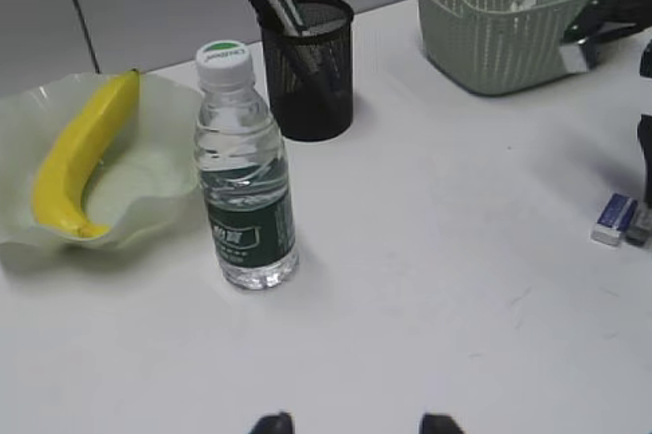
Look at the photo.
Sanity check: how long is the bottle really? Answer in centimeters. No need to be exact. The real-world length of the bottle comes to approximately 17 cm.
Could you tell me whether the bottle would fit into a gap 3.2 cm wide? nope
If you stretched a string from the bottle at (239, 141) straight to the banana at (87, 135), how long would it be? Answer in centimeters. No need to be exact. The direct distance between the bottle at (239, 141) and the banana at (87, 135) works out to 21 cm.
